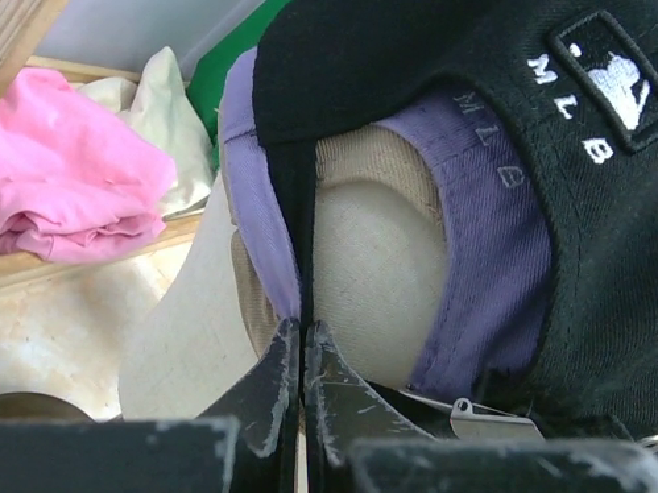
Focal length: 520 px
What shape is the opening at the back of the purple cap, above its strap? It is a rounded arch, like a half circle.
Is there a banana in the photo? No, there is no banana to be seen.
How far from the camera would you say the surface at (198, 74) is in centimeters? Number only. 72.0
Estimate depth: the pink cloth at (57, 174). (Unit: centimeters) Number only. 39.9
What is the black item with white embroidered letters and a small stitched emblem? It is a baseball cap.
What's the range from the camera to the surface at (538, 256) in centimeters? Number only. 14.5
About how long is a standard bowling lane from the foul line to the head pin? It is about 18 metres, or 60 feet, long.
